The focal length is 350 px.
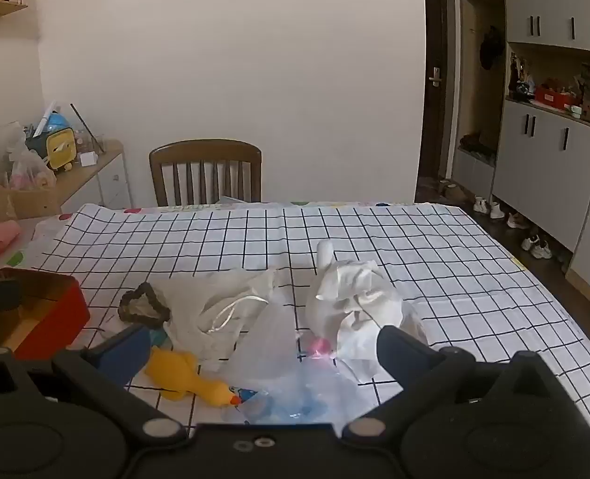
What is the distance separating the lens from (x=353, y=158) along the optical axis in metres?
1.490

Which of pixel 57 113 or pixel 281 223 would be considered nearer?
pixel 281 223

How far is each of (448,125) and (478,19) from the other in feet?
3.757

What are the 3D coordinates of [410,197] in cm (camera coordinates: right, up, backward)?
(56.0, 20.4, -162.3)

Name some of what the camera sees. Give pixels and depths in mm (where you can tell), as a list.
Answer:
- yellow rubber chicken (184, 376): 335 mm
- white plush toy (347, 302): 355 mm
- white drawstring pouch (222, 310): 424 mm
- clear plastic bag (285, 371)

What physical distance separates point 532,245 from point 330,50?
1949mm

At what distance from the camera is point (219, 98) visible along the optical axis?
1.292 meters

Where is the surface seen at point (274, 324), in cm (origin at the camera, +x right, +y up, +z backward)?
(-2.3, -9.9, -40.2)

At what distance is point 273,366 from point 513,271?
47.8cm

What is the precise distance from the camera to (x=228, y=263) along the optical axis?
1.885 feet

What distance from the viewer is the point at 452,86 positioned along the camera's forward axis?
2805mm

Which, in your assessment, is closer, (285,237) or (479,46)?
(285,237)

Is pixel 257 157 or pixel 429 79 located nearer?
pixel 257 157

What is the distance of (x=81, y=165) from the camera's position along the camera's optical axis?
1.083m

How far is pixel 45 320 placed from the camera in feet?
1.107

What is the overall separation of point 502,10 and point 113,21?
9.991ft

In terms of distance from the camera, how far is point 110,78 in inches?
45.87

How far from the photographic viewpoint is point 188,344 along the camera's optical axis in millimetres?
376
